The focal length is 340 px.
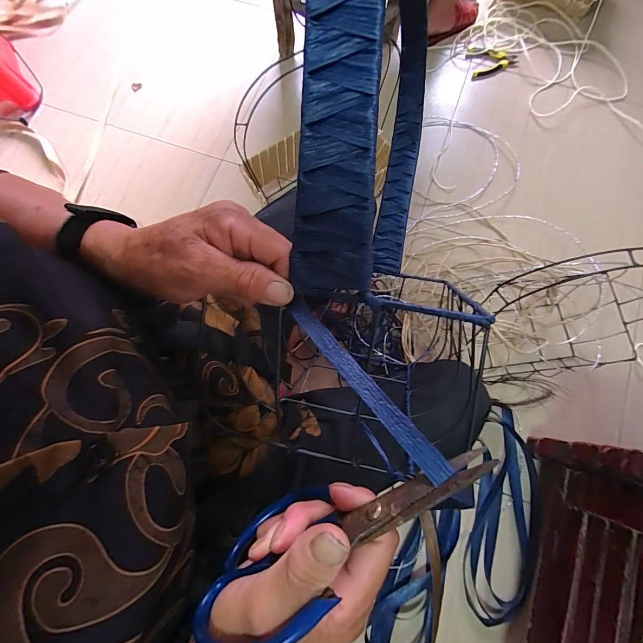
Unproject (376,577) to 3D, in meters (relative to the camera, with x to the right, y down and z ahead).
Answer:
(0.028, 0.132, 0.177)

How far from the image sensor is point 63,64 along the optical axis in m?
1.36

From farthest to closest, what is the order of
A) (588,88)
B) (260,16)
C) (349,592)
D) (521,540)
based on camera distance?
(260,16), (588,88), (521,540), (349,592)

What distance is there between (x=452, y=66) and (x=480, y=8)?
23.0 centimetres

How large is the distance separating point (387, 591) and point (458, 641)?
0.17 metres

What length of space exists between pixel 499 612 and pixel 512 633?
0.163 feet

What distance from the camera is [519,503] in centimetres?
77.9

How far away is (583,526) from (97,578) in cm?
73.4

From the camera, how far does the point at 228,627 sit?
16.5 centimetres

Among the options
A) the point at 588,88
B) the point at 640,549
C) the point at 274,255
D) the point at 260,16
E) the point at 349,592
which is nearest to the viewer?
the point at 349,592

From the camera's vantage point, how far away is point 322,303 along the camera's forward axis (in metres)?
0.76

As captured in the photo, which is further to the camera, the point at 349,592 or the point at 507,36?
the point at 507,36

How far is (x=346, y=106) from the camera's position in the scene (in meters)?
0.19

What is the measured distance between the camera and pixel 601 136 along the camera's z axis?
102.4 cm

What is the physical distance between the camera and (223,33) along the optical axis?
1.26 m

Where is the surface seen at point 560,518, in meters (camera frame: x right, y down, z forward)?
(0.439, 0.361, 0.629)

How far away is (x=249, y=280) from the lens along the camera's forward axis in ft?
0.71

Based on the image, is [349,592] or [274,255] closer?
[349,592]

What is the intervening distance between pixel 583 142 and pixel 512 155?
9.72 inches

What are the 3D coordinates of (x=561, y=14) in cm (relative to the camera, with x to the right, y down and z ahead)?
(77.1, -98.7, 109.5)

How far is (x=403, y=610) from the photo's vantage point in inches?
28.61

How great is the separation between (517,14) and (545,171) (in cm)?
54.0

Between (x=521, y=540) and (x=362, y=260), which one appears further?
(x=521, y=540)
